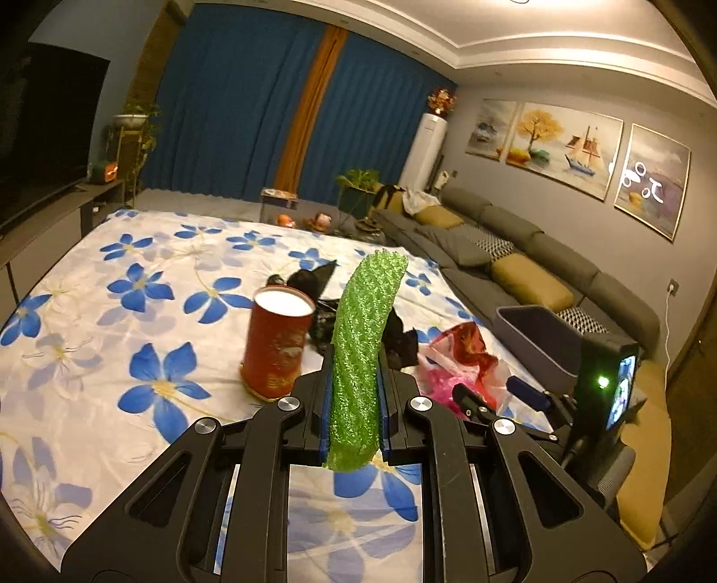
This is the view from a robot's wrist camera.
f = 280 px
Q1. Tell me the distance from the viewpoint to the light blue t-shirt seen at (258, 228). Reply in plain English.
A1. I can't tell, because I don't see any light blue t-shirt.

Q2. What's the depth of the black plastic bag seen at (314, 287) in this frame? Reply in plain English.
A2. Close to 27.1 cm.

